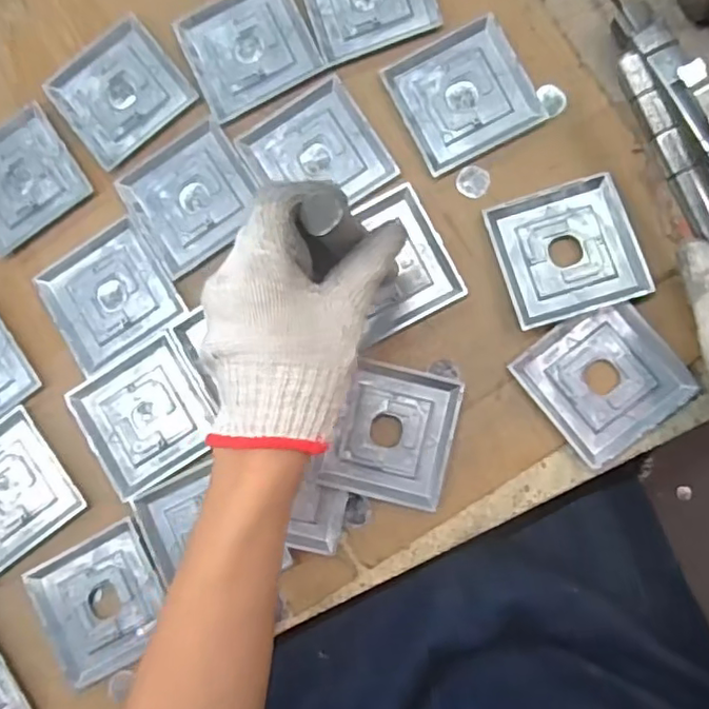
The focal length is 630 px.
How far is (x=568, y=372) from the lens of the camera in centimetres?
41.9

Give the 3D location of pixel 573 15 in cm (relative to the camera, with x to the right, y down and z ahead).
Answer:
(15.8, -24.3, 44.3)

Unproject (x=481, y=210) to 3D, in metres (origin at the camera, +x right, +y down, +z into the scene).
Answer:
(0.089, -0.100, 0.434)

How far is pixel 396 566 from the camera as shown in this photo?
0.44 m

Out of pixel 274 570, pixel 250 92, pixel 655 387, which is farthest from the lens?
pixel 250 92

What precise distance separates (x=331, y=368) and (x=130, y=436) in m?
0.20

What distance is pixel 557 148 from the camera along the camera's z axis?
436 millimetres

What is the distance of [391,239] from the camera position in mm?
364

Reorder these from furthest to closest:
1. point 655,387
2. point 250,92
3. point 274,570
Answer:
point 250,92 → point 655,387 → point 274,570

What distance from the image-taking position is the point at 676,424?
0.41m

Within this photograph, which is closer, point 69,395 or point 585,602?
point 585,602

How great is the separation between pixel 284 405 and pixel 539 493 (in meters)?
0.20

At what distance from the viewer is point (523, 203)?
1.422 feet

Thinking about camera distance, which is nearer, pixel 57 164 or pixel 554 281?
pixel 554 281

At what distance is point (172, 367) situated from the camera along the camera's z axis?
46.5 centimetres

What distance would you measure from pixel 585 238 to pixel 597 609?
0.25 meters

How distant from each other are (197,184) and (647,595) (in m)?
0.45

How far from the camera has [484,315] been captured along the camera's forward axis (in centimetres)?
43.3

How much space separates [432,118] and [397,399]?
201 mm

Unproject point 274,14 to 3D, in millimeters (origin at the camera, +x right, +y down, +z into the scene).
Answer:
(-58, -253, 468)

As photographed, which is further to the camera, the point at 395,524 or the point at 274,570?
the point at 395,524

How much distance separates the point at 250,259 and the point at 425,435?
181mm

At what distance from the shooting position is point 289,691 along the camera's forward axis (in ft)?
1.56
